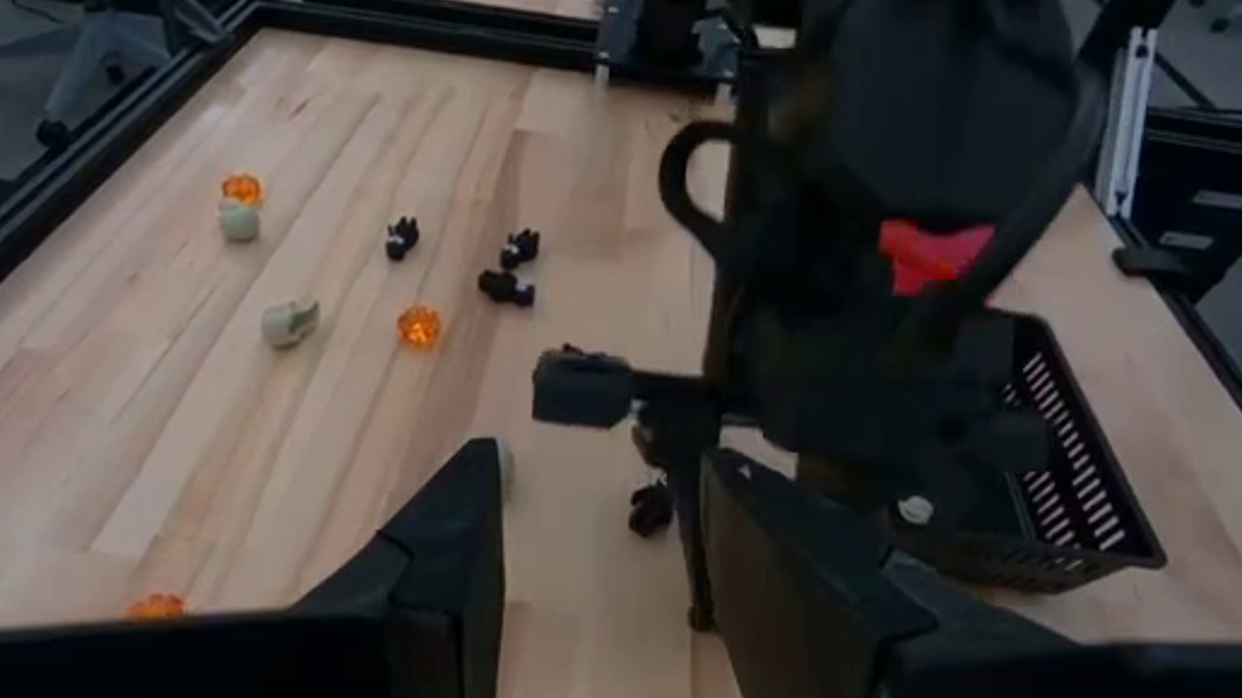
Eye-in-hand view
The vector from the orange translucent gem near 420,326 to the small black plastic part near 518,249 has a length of 8.9cm.
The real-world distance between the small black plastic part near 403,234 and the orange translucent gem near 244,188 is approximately 10.9cm.
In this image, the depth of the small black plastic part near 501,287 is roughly 45.4cm.
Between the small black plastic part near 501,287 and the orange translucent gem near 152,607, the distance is 23.9cm.
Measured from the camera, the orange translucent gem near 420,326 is 42.7cm away.
